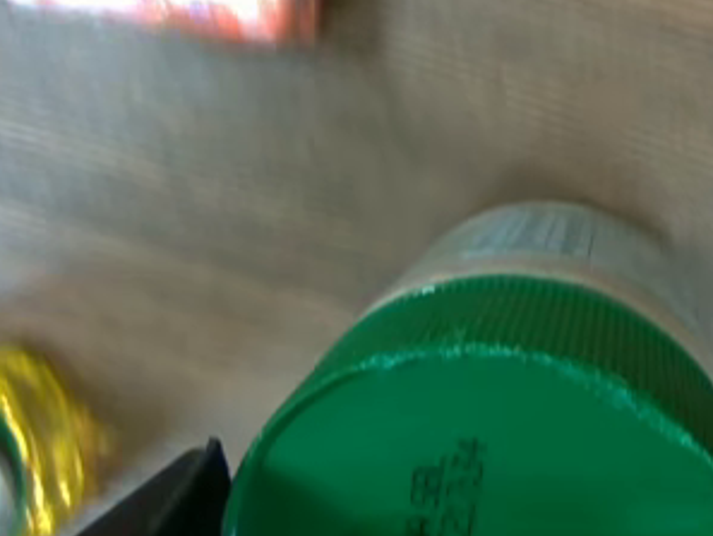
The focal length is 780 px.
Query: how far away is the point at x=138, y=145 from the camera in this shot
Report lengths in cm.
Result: about 18.4 cm
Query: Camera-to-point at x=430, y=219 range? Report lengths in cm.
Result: about 17.3 cm
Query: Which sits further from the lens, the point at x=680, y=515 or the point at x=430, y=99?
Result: the point at x=430, y=99
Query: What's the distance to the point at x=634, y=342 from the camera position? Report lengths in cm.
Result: about 8.5 cm
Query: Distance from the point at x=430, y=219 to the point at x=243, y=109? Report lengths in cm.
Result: about 4.8 cm
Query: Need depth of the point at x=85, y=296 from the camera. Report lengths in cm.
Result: about 19.9 cm
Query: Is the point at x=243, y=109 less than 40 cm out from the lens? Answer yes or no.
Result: yes
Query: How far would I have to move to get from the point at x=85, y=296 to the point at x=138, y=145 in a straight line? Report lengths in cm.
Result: about 4.0 cm
